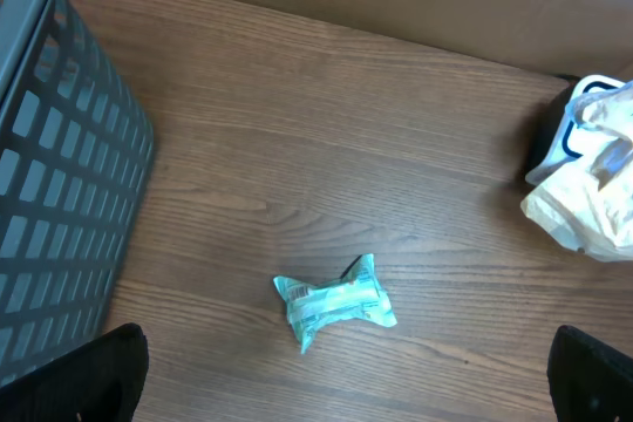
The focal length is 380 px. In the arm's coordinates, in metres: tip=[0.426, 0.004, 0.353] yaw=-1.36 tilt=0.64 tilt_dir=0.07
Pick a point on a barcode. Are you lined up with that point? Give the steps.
Barcode: at (298, 293)
Where the gripper would land if lowered vertically: (311, 295)
Gap right in the image ≈ -0.013 m
Gap up in the image ≈ 0.002 m
Image right, in the arm's axes = (cos(yaw), sin(yaw)) = (cos(-1.36), sin(-1.36)) = (0.209, -0.978)
Image up, in the arm's axes = (-sin(yaw), cos(yaw)) = (0.978, 0.209)
Move = gap right * image right + gap up * image up = -0.013 * (0.209, -0.978) + 0.002 * (0.978, 0.209) = (-0.001, 0.013) m
Target = tip + move = (0.426, 0.004) + (-0.001, 0.013) = (0.425, 0.017) m
Length of the move = sqrt((-0.001)^2 + 0.013^2) = 0.013 m
Lined up (within 0.02 m)? 0.013 < 0.02, so yes
